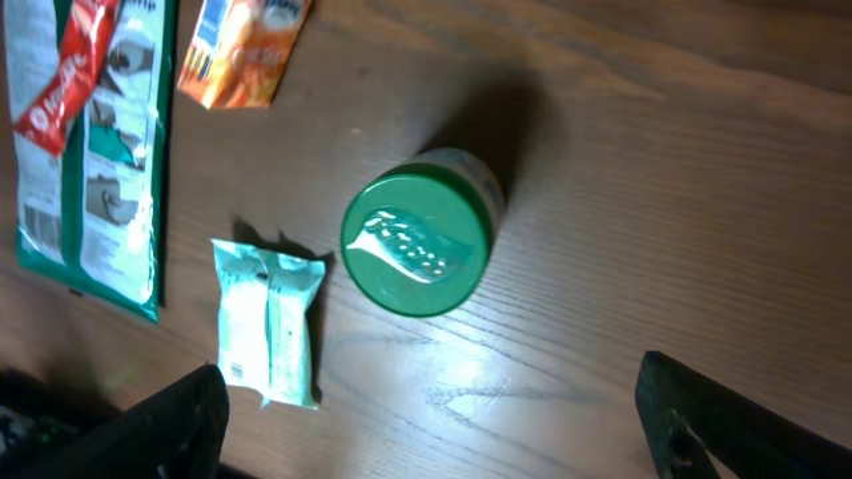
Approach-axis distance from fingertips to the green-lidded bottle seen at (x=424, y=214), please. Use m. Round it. 0.09m
